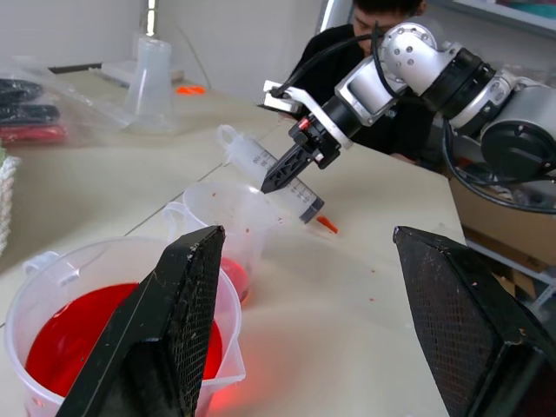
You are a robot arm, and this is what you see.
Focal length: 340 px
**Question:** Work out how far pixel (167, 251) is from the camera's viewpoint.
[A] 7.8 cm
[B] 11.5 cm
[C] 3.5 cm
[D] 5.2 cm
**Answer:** A

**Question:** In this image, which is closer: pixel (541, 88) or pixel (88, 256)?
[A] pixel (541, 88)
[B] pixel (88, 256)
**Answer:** B

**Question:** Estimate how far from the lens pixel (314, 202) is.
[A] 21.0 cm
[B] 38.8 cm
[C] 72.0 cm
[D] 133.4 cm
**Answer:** B

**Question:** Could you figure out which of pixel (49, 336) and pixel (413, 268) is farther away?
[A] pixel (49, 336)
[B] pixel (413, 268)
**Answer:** A

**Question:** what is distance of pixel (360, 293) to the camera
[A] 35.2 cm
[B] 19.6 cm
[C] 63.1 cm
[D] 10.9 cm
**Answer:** A

